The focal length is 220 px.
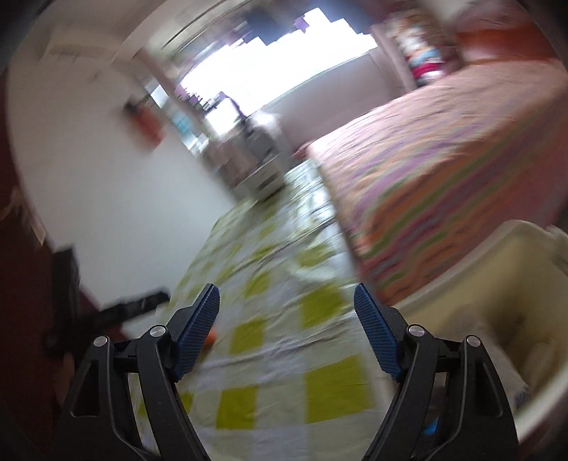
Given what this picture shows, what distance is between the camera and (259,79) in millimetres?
2279

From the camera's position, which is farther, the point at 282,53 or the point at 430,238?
the point at 282,53

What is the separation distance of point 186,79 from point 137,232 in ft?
7.82

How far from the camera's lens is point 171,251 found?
979 mm

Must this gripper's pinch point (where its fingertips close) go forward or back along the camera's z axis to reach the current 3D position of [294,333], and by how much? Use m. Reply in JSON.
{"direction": "forward", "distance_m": 0.102}

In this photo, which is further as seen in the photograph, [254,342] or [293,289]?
[293,289]

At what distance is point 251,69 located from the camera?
2.21m

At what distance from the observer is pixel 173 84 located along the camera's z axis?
1517 millimetres

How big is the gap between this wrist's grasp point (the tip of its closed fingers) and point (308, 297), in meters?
0.15

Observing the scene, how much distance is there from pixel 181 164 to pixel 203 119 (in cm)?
64.2

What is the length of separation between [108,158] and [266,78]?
2269mm

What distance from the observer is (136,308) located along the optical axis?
0.459 ft

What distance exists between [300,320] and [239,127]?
2.07 metres

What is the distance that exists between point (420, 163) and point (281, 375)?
1.341ft

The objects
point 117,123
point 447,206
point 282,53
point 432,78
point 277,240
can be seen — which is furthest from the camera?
point 282,53

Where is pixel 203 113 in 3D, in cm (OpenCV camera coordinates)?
(-76.9, -112.2, 173.3)

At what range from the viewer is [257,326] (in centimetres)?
27.8

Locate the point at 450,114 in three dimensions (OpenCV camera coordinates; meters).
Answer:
(0.501, -0.359, 0.445)

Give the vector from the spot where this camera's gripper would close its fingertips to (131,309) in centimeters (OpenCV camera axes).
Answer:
(-12.3, 2.4, 0.4)

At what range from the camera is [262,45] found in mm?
1794

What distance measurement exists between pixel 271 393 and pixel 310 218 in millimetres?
357

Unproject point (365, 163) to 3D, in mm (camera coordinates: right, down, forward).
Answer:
(207, -179, 523)

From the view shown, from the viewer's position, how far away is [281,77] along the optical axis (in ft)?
7.44

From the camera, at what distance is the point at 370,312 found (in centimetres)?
8.9

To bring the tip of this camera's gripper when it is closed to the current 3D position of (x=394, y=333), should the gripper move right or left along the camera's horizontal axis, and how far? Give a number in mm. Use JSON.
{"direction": "right", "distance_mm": 40}

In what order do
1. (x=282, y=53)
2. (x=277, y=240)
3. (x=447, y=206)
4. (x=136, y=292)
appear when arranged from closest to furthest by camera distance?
(x=447, y=206)
(x=277, y=240)
(x=136, y=292)
(x=282, y=53)

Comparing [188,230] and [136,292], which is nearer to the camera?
[136,292]
